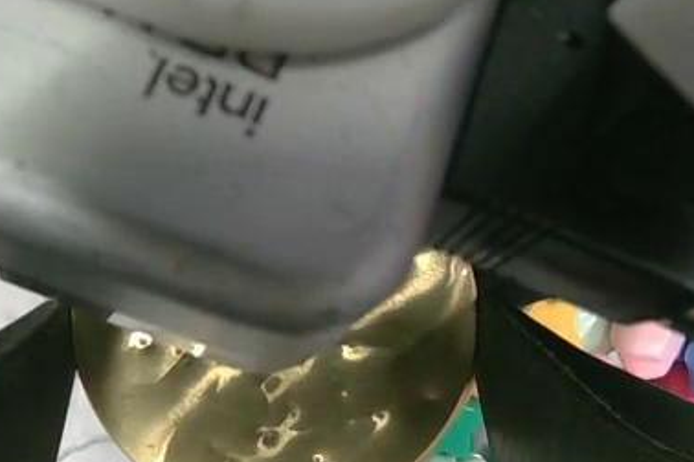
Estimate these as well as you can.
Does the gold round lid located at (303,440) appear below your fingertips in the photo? Yes.
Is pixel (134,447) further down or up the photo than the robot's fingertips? Down.
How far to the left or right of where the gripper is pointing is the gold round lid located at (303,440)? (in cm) Right: 0.6cm.
